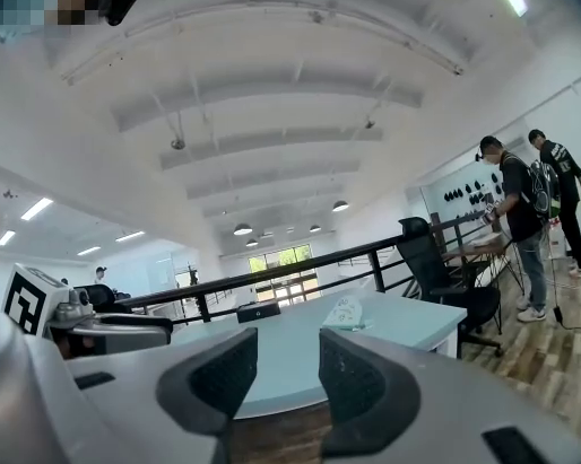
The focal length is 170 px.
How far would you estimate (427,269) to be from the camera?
1135mm

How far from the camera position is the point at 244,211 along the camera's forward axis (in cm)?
630.1

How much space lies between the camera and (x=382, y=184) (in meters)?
5.115

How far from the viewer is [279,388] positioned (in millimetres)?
300

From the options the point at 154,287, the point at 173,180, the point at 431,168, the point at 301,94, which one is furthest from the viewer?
the point at 154,287

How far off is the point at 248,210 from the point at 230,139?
115.42 inches

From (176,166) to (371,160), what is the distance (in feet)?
18.851

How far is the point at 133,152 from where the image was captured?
2.711 metres

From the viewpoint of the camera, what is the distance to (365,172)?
5729 millimetres

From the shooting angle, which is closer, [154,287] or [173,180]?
[173,180]

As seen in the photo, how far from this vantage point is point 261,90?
236.5 cm

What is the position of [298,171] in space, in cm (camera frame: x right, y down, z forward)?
(27.6, -194.4, 530.4)

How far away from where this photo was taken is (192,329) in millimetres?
878

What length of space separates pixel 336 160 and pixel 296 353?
568.1cm

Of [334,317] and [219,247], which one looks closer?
[334,317]

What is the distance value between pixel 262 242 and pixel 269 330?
637.6 centimetres

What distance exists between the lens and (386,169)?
4818mm

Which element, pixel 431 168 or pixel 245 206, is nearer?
pixel 431 168

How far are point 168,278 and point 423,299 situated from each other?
654.9cm

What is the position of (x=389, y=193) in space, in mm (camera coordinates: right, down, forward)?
(3139, -1251, 5009)

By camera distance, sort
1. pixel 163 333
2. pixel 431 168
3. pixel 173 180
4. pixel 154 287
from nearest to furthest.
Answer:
pixel 163 333, pixel 431 168, pixel 173 180, pixel 154 287

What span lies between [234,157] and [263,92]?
6.364 feet

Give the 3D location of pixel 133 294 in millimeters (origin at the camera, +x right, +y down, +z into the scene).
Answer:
(-5302, 2028, 4265)
